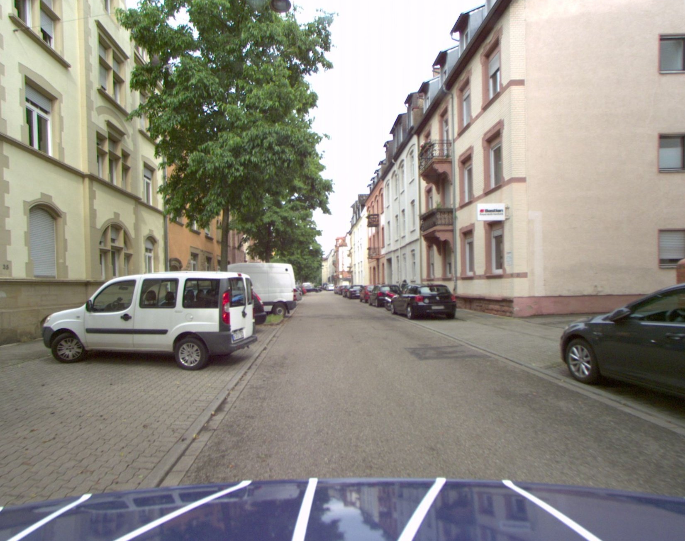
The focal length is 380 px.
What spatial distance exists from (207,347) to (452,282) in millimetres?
15433

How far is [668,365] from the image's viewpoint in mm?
3979

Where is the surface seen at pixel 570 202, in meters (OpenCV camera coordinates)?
(7.86, -2.32, 13.96)

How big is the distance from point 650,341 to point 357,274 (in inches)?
2261

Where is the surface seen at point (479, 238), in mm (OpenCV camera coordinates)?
(5662, -1310, 16440)

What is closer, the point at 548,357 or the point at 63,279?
the point at 548,357

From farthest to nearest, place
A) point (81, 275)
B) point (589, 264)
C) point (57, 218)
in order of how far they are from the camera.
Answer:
point (589, 264)
point (81, 275)
point (57, 218)

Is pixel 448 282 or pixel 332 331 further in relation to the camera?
pixel 448 282

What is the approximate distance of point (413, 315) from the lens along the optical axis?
47.5 ft

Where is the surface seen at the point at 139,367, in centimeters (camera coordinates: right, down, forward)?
(-412, 197, 722)

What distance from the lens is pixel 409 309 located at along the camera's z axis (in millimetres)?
14945

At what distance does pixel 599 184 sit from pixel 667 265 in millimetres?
3776

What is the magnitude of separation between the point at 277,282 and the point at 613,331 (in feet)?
47.6

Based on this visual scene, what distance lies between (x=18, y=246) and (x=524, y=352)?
1284 centimetres

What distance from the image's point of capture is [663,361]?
4.03m

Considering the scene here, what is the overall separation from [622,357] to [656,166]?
1298 centimetres

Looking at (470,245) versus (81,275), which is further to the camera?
(470,245)

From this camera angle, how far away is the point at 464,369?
6.98 meters

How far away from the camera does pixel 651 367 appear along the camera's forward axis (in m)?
4.28

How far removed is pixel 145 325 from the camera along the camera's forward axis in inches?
258

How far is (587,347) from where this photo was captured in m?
5.22

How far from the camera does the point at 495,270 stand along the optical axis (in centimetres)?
1566

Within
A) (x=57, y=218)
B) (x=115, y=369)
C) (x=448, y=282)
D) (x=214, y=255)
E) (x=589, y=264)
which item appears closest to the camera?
(x=115, y=369)
